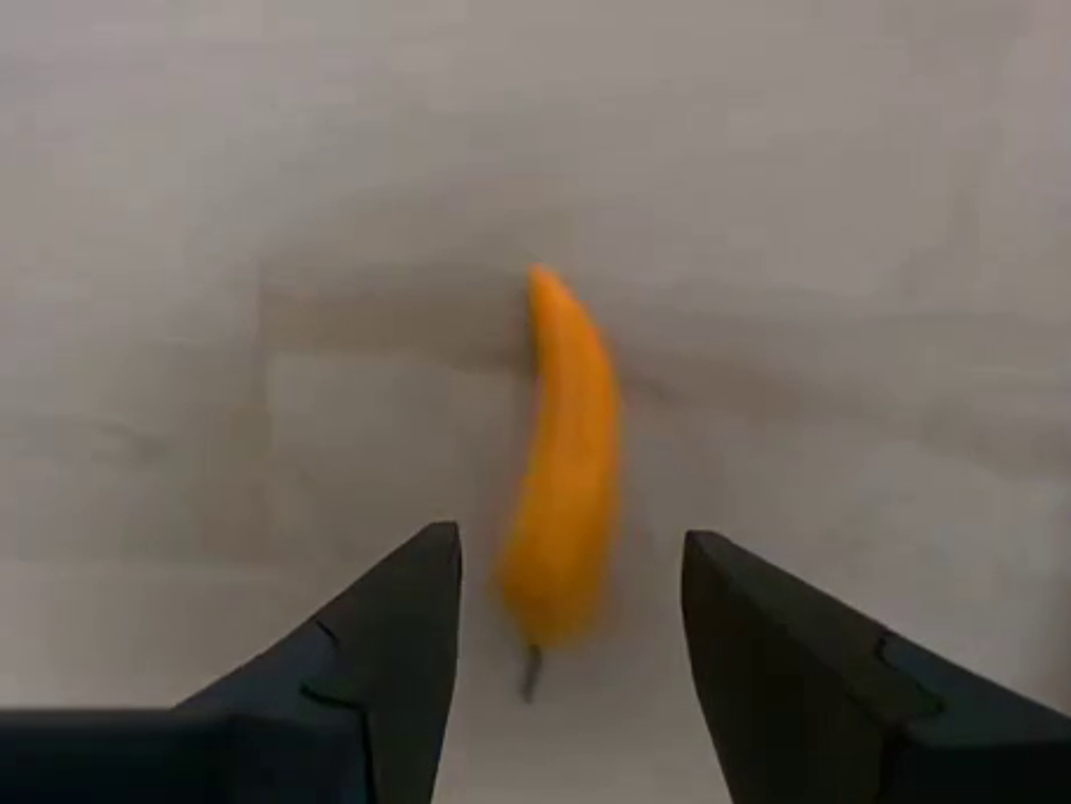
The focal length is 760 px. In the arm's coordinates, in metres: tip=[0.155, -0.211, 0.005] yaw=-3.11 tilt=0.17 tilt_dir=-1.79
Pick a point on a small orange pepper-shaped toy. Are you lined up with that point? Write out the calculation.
Small orange pepper-shaped toy: pixel (563, 491)
Where the gripper would land: (580, 549)
Offset right in the picture ≈ -0.003 m
Offset up in the picture ≈ 0.008 m
Picture right, in the arm's axes = (cos(yaw), sin(yaw)) = (cos(-3.11), sin(-3.11)) = (-1.000, -0.032)
Picture up, in the arm's axes = (-sin(yaw), cos(yaw)) = (0.032, -1.000)
Move = offset right × picture right + offset up × picture up = -0.003 × (-1.000, -0.032) + 0.008 × (0.032, -1.000) = (0.003, -0.008) m
New position = tip + move = (0.155, -0.211) + (0.003, -0.008) = (0.158, -0.219) m
Distance to move = √(0.003² + (-0.008)²) = 0.009 m
Lined up (within 0.02 m)? 0.009 < 0.02, so yes
